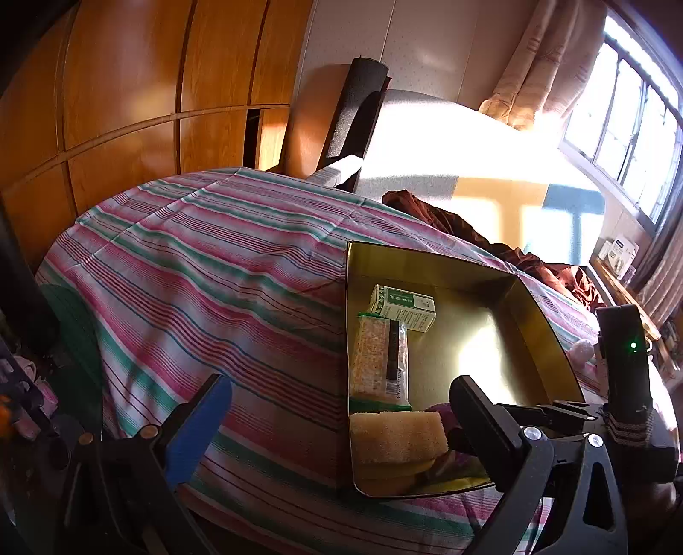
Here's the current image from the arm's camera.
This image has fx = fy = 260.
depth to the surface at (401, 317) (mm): 286
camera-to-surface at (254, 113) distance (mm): 881
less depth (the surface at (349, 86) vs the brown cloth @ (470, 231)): brown cloth @ (470, 231)
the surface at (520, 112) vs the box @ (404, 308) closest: box @ (404, 308)
